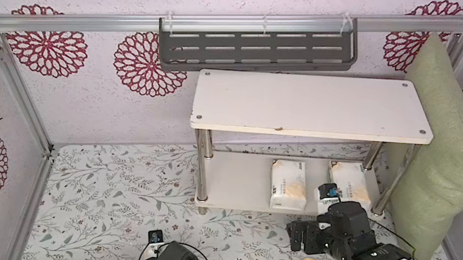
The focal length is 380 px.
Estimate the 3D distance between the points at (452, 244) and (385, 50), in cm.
57.0
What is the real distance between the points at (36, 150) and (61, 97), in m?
0.221
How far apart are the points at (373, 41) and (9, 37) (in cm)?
96.4
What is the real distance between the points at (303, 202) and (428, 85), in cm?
38.7
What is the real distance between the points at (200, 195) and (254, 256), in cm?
21.4
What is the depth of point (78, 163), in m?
1.198
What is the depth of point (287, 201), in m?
0.967
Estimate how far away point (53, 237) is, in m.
1.028
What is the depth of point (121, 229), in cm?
104.1
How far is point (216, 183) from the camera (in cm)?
105.3
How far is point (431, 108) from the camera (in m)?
0.823
